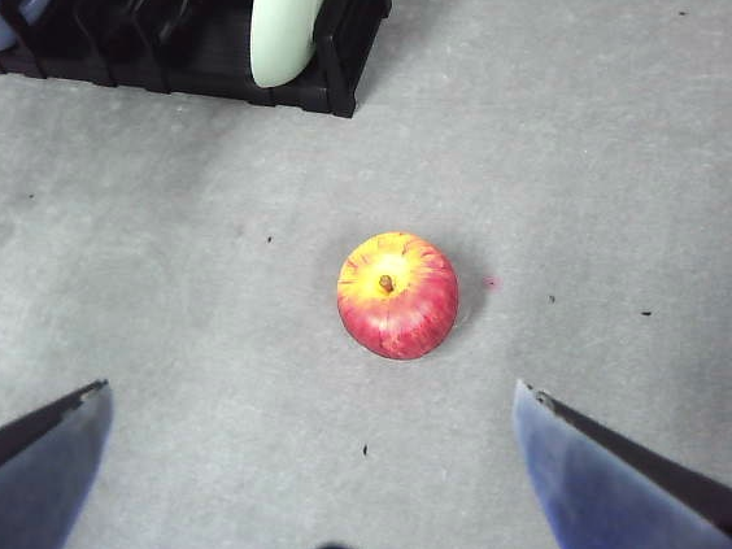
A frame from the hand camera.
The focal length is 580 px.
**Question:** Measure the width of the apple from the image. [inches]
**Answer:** 2.7in.

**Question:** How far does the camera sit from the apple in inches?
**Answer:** 12.7in.

